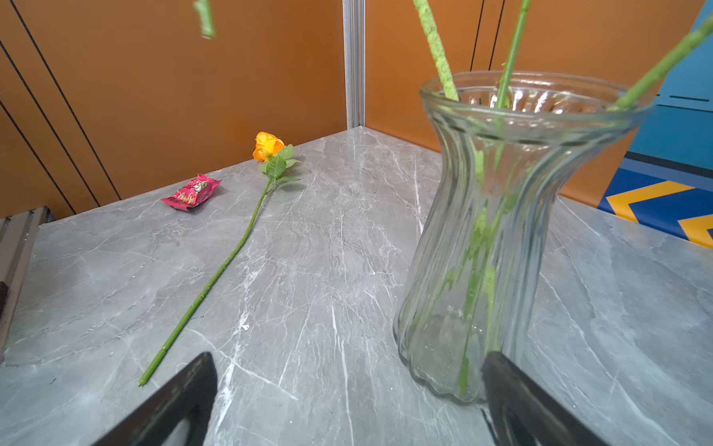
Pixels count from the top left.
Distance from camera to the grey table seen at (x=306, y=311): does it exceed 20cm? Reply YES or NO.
YES
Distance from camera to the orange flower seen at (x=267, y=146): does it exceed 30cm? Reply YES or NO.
YES
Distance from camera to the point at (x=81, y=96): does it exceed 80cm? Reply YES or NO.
NO
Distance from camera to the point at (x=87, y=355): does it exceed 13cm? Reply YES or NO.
YES
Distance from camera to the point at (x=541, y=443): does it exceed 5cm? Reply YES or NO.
YES
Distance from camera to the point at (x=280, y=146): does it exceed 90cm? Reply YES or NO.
NO
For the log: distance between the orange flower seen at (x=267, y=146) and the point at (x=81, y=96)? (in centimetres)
31.5
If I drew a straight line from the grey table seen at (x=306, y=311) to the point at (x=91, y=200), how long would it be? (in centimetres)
53.4
